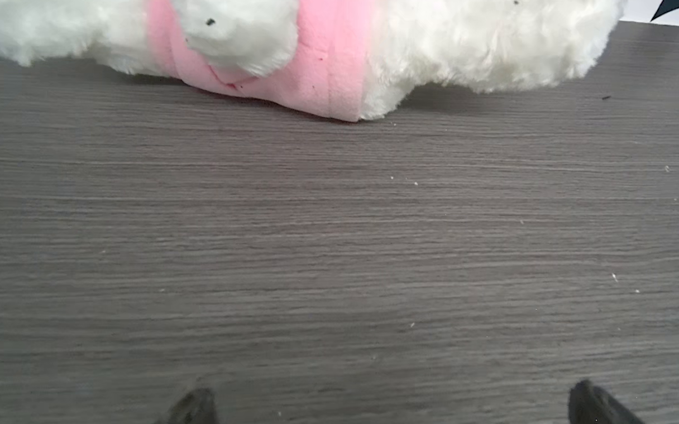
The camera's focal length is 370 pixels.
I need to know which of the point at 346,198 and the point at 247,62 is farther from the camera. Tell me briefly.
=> The point at 346,198.
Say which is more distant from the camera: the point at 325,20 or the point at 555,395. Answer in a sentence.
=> The more distant is the point at 325,20.
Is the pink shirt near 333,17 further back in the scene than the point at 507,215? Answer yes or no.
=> no
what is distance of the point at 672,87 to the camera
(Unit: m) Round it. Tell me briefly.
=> 0.31 m or so.
